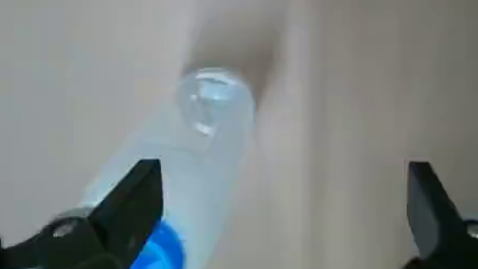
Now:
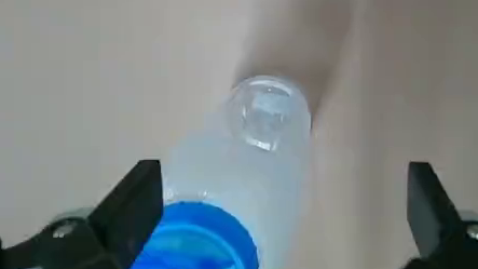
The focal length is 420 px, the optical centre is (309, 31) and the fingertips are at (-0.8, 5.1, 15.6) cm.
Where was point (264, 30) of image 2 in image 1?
[206, 26]
